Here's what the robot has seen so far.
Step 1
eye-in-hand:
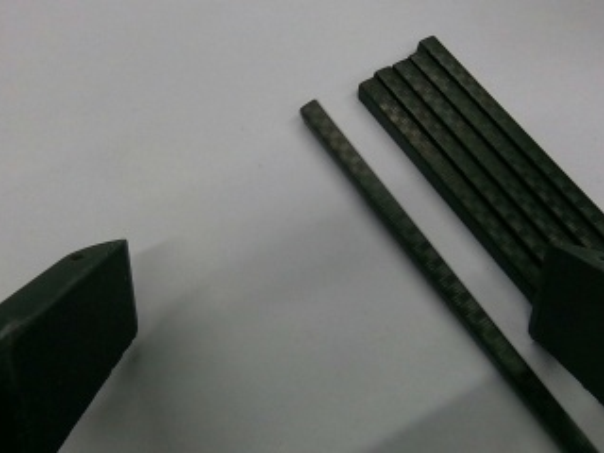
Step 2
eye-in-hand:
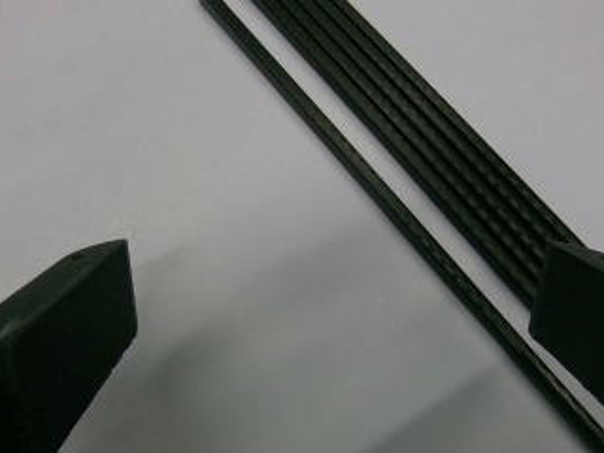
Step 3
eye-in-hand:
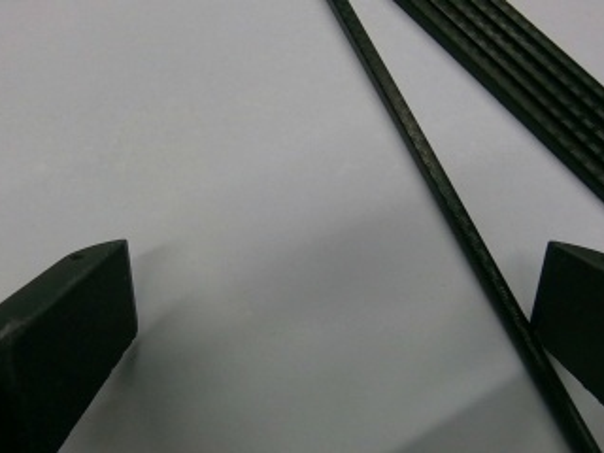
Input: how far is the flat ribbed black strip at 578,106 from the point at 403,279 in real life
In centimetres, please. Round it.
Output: ~8 cm
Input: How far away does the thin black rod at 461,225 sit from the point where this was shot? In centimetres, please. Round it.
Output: ~11 cm
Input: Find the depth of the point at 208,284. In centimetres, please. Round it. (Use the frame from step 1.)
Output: ~10 cm
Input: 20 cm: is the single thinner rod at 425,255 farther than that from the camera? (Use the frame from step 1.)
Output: no
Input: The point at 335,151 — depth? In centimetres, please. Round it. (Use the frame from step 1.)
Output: ~12 cm
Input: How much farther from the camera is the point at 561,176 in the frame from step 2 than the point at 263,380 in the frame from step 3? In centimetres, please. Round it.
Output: 4 cm
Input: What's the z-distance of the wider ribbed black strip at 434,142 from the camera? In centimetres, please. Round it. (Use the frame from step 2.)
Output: ~14 cm
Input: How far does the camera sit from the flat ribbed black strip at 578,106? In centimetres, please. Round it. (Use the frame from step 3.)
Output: ~12 cm
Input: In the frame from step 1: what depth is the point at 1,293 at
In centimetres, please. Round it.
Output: ~11 cm
